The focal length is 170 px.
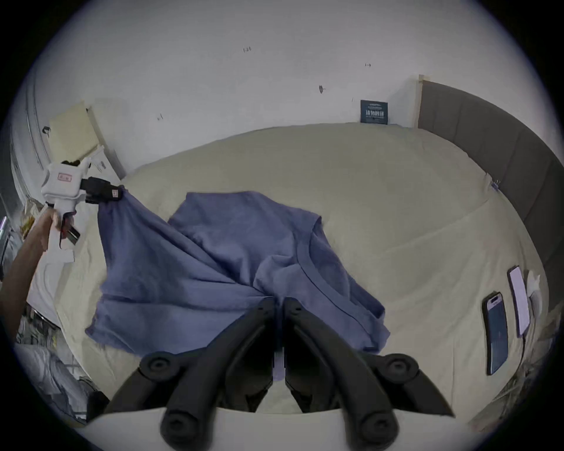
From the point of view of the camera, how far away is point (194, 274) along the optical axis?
0.707ft

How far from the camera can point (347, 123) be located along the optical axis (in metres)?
0.748

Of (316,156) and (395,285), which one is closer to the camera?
(395,285)

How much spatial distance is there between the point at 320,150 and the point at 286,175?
0.590 ft

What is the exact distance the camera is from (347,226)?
10.62 inches

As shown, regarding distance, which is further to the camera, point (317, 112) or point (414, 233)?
point (317, 112)

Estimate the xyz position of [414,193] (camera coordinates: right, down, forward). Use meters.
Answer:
(0.294, -0.073, 0.293)

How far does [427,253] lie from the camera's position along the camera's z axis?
0.668 feet

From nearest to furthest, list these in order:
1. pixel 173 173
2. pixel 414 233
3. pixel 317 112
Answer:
pixel 414 233
pixel 173 173
pixel 317 112

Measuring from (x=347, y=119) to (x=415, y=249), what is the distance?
867 millimetres

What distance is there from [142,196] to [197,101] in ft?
2.045

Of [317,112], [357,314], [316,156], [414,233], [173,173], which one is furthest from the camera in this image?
[317,112]

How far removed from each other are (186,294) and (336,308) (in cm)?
20.0

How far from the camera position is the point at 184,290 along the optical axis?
0.202m

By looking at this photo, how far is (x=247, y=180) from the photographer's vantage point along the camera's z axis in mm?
421

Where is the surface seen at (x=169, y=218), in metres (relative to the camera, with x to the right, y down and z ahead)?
(-0.282, -0.018, 0.358)

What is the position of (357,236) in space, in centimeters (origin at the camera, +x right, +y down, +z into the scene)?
(12.2, 1.8, 25.3)

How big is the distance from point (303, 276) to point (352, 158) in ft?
1.285

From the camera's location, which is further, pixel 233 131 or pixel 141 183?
pixel 233 131

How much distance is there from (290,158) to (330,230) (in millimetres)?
300

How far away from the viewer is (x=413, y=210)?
0.263 m

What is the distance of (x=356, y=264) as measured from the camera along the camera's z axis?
0.735ft

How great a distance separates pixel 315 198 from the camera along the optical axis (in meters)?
0.329
